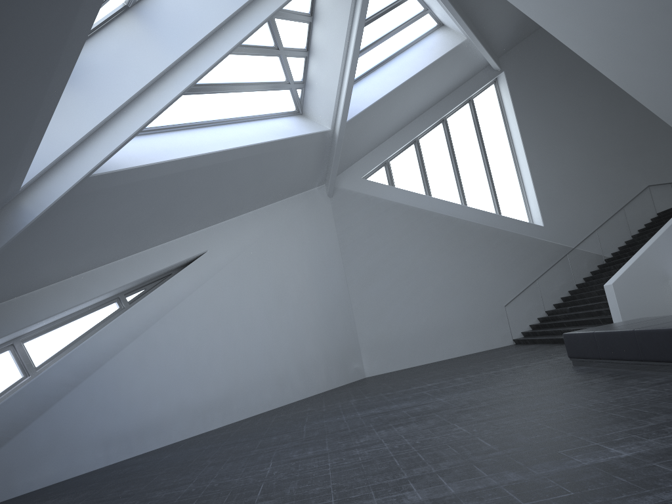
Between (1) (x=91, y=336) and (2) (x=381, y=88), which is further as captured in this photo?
(2) (x=381, y=88)

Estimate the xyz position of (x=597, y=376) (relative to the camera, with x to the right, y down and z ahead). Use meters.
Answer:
(3.72, 1.77, 8.29)

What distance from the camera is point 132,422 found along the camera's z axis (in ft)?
32.0

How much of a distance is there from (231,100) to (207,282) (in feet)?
14.0

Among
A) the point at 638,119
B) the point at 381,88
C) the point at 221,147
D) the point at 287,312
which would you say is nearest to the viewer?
the point at 221,147

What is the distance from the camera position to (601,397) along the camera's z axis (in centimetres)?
662

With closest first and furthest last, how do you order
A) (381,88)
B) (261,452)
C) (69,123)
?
(261,452), (69,123), (381,88)

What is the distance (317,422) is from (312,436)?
1.39 m

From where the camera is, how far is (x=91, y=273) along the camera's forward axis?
10172 millimetres

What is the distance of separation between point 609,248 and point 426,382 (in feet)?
40.2

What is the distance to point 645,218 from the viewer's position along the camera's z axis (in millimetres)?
21771

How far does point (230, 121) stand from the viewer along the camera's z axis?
1351 centimetres

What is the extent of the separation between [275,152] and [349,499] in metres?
10.6

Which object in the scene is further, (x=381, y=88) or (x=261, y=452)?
(x=381, y=88)

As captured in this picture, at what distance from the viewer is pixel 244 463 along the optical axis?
6.93m

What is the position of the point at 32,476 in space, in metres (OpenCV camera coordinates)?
(-4.22, 3.13, 8.10)

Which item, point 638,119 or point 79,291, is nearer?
point 79,291

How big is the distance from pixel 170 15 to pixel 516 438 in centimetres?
790

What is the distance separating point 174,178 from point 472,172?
1248 centimetres

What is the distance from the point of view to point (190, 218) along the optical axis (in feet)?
40.0

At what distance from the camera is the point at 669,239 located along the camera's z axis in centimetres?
1354

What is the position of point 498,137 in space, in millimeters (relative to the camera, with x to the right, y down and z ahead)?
(5926, -4178, 21234)

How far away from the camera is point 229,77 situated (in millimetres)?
12753
